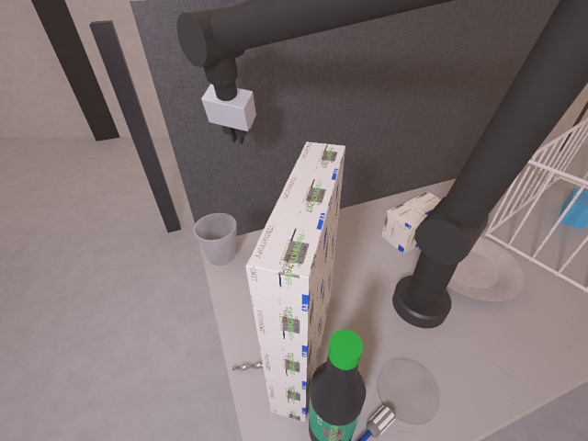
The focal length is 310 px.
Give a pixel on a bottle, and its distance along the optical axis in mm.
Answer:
[337, 390], 305 mm

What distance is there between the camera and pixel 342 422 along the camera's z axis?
0.325m

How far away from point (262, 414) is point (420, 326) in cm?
29.3

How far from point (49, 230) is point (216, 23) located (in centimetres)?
209.8

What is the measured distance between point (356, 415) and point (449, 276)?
26.1cm

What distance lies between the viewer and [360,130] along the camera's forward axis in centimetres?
105.5

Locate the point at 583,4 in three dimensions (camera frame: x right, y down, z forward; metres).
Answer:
(0.227, -0.169, 0.245)

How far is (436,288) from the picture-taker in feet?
1.634

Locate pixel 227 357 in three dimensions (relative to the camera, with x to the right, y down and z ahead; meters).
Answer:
(-0.108, 0.223, 0.508)

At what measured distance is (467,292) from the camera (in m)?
0.580

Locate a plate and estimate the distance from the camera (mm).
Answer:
(488, 274), 626 mm

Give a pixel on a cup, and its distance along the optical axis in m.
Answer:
[215, 231], 0.676 m

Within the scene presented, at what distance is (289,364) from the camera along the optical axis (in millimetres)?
332

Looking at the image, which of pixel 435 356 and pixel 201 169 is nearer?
pixel 435 356

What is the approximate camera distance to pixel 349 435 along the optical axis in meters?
0.368

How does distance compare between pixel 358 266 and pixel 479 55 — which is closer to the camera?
pixel 358 266

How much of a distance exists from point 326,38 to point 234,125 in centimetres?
41.7

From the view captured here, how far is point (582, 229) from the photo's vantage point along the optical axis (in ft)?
2.374

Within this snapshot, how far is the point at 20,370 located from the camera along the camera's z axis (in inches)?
50.78

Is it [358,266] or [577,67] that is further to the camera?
[358,266]

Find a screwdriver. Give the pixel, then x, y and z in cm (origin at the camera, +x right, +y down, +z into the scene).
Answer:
[378, 423], at (11.3, 27.0, 41.7)
